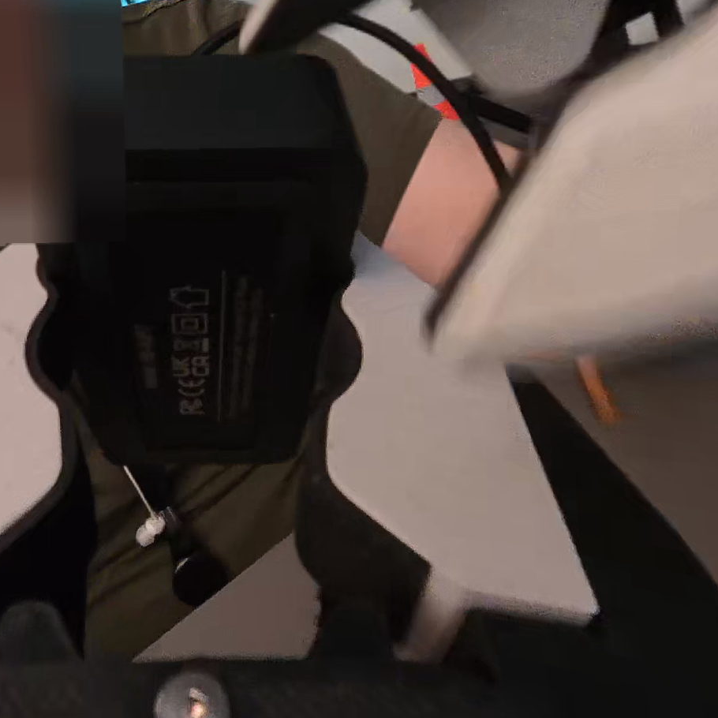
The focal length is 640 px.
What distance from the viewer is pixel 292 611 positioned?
0.316m

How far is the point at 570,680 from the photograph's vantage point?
0.066 meters

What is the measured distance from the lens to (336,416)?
0.086 metres

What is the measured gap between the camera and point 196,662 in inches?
2.20

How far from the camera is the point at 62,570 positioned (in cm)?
7.1

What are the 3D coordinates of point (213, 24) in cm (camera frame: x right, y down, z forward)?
(-9.9, -22.7, 39.3)

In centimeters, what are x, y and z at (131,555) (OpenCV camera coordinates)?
(-15.3, 12.6, 41.2)

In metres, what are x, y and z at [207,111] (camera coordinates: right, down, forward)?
(-0.022, -0.036, 0.085)

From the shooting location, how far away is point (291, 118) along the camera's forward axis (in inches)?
3.44

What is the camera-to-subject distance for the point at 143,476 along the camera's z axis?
39.4cm

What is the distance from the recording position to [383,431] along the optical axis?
0.085 m

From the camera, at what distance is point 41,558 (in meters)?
0.067

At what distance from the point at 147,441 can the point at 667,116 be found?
0.112 m

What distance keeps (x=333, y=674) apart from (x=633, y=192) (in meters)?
0.046
